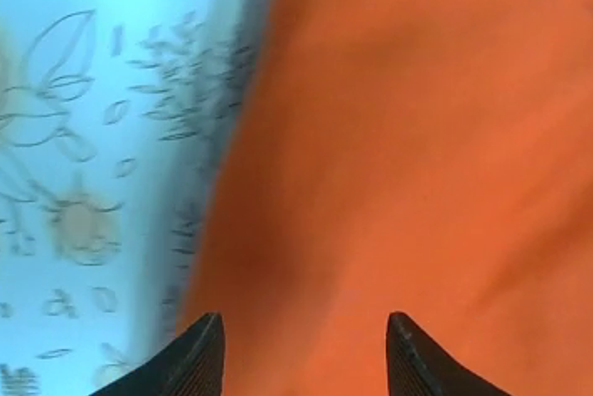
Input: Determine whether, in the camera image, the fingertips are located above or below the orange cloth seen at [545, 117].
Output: Below.
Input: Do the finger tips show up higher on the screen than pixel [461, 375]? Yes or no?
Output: Yes.
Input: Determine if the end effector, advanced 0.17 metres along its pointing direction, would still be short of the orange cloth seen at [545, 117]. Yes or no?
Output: No.
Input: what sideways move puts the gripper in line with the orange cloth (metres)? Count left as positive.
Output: -0.073
